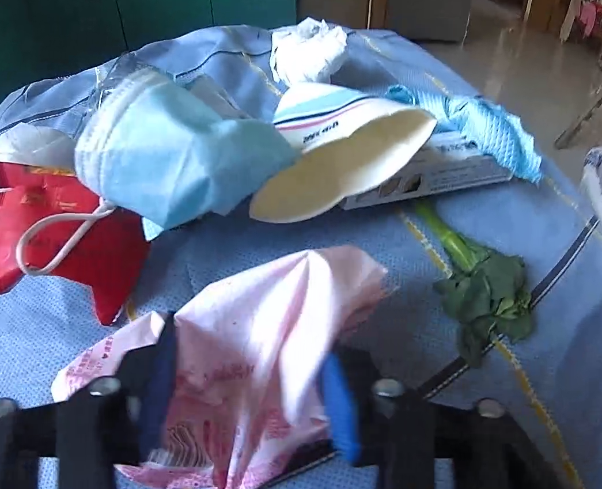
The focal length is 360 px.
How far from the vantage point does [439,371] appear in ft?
0.500

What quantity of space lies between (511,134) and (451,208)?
0.209ft

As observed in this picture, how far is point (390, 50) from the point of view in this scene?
0.369 m

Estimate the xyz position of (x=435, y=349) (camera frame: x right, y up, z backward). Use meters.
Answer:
(0.067, -0.051, -0.159)

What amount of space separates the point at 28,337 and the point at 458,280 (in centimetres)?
23.3

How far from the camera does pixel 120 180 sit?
0.390ft

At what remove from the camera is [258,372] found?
105 millimetres

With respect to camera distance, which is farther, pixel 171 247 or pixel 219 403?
pixel 171 247

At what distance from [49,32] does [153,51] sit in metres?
1.388

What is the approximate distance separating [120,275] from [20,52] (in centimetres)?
148.9

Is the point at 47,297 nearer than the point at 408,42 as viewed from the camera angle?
Yes

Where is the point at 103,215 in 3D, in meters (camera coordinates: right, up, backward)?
(-0.082, 0.012, -0.132)

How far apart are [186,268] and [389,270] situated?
10.8 centimetres

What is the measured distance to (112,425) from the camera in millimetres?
62

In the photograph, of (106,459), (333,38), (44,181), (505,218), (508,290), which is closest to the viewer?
(106,459)

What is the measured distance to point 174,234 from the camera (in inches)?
7.50

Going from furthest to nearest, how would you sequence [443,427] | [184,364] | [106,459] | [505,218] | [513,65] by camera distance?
1. [513,65]
2. [505,218]
3. [184,364]
4. [443,427]
5. [106,459]

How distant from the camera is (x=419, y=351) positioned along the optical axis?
6.25 inches

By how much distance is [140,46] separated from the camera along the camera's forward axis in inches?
52.80

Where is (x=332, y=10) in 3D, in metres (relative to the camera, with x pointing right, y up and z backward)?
(0.167, 0.968, -1.252)

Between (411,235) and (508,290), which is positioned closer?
(508,290)

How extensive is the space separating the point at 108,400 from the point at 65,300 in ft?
0.418

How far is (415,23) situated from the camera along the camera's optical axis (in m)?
1.592
